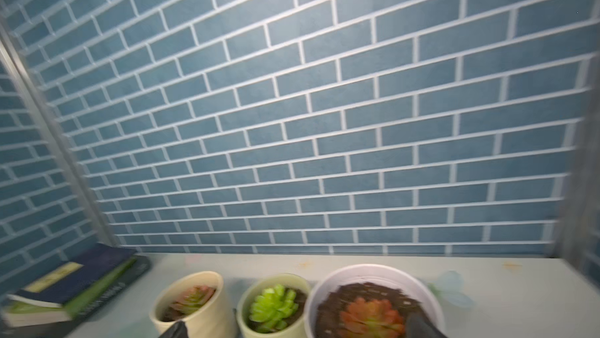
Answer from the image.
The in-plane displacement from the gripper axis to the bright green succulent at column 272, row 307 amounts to 3 cm to the left and 16 cm down.
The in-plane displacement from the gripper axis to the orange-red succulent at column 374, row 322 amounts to 8 cm to the right and 12 cm down.
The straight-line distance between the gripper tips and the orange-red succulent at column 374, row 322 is 17 cm.
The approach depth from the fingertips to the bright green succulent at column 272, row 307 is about 14 cm.
